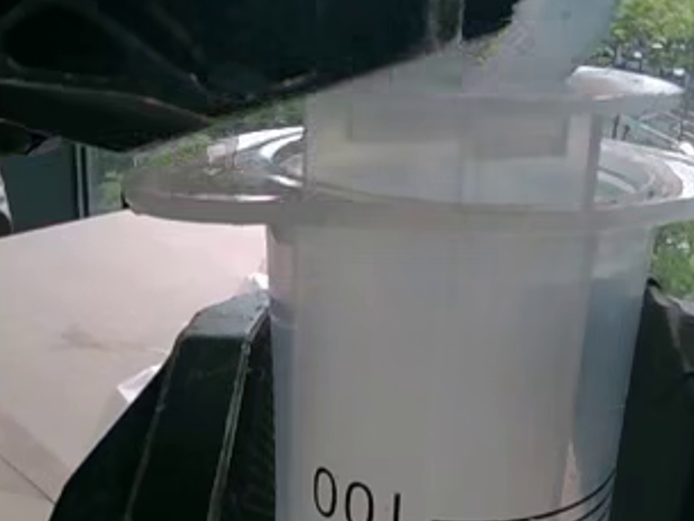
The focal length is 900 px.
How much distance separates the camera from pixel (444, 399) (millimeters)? around 78 millimeters
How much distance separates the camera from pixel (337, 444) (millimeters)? around 83 millimeters
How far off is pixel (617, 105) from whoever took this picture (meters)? around 0.074 meters
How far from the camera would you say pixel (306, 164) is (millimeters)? around 82 millimeters
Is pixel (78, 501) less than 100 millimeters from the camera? yes
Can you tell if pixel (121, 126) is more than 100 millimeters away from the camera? no
